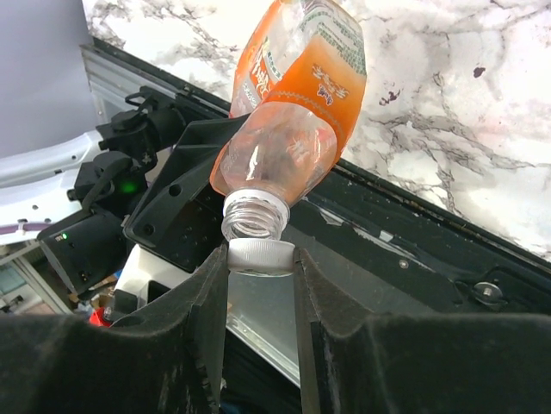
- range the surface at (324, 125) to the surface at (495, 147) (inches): 9.5
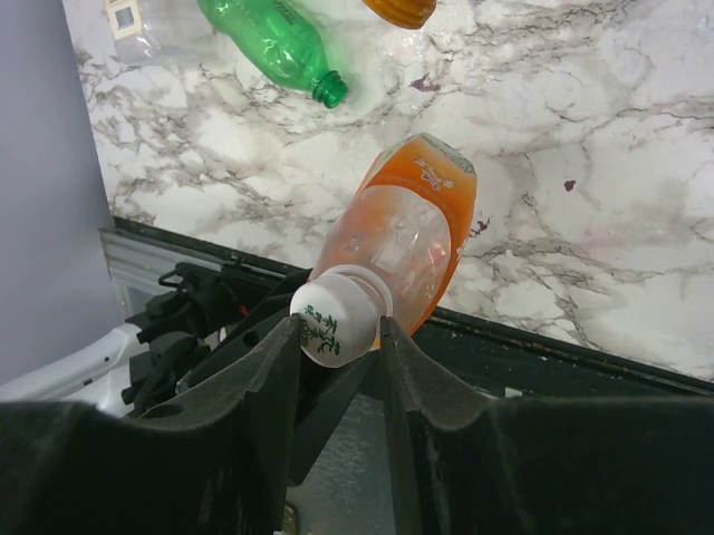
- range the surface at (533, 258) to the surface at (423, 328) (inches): 5.6
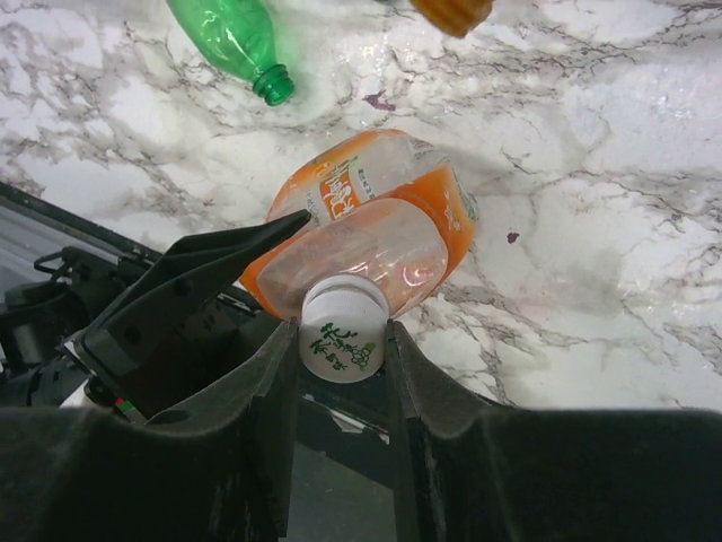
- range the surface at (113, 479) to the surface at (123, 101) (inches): 19.9
